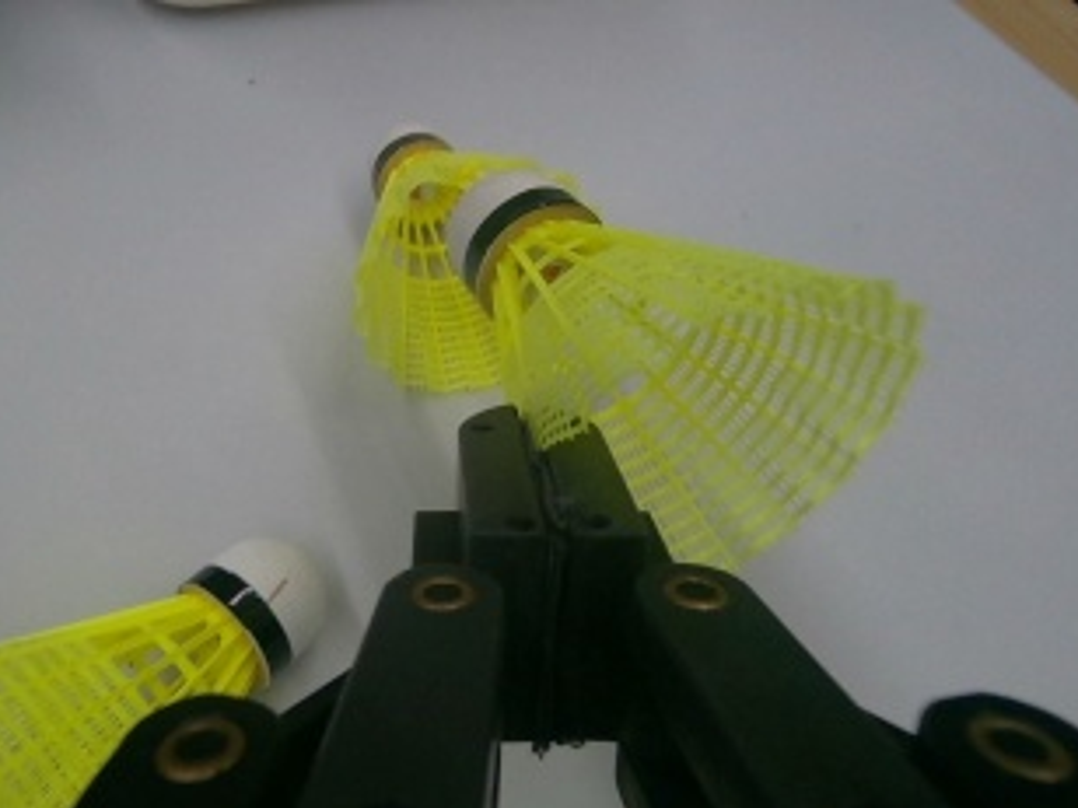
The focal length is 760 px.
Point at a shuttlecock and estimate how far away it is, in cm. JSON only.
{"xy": [425, 327], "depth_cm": 20.2}
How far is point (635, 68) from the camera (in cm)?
28.3
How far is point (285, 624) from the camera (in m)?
0.15
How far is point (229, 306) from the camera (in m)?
0.21
